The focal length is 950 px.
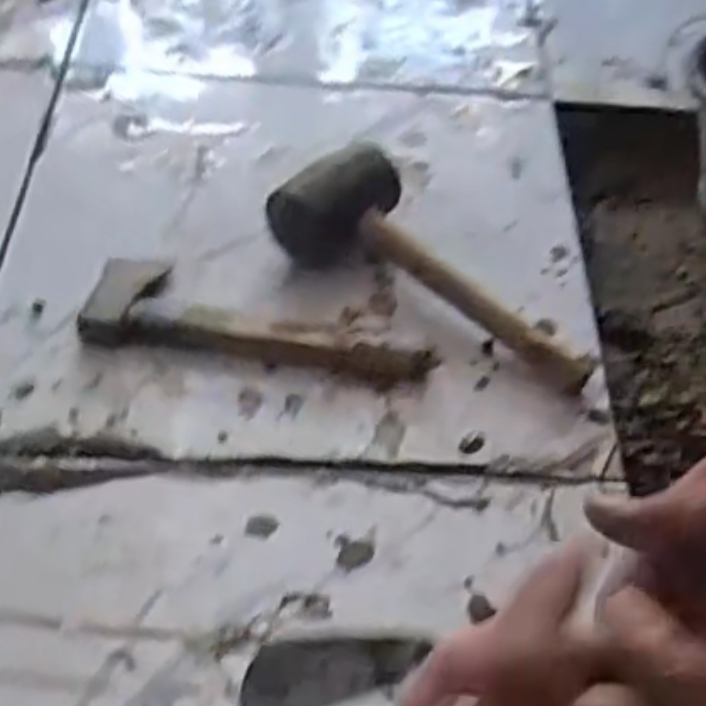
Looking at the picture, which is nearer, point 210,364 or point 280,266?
point 210,364

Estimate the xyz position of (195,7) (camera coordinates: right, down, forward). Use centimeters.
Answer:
(-16.9, -36.4, 111.6)

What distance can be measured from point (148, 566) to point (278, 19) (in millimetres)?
713

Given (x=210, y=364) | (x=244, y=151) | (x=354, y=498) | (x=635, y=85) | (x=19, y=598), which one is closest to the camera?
(x=19, y=598)

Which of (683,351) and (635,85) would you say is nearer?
(683,351)

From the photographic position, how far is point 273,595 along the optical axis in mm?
609

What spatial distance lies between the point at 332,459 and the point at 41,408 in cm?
22.4

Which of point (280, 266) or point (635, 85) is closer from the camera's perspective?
point (280, 266)

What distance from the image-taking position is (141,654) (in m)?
0.573

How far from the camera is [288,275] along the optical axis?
0.836m

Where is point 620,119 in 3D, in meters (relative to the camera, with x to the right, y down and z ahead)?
(0.297, -0.249, 1.095)

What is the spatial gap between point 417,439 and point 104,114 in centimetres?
47.7

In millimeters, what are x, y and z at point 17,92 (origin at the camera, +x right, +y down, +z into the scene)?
(-319, -240, 973)

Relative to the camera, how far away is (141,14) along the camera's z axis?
110.7cm

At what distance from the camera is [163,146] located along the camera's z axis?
0.959m

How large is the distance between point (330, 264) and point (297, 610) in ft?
1.085

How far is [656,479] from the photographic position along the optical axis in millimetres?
737

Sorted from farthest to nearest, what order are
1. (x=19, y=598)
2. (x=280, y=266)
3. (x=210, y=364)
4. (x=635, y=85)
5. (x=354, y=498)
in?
1. (x=635, y=85)
2. (x=280, y=266)
3. (x=210, y=364)
4. (x=354, y=498)
5. (x=19, y=598)

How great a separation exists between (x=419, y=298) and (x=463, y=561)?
251 mm

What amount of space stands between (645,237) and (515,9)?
14.73 inches

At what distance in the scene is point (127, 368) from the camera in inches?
29.44

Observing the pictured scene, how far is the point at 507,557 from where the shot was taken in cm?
63.6

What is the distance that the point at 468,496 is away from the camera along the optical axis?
68.0 cm
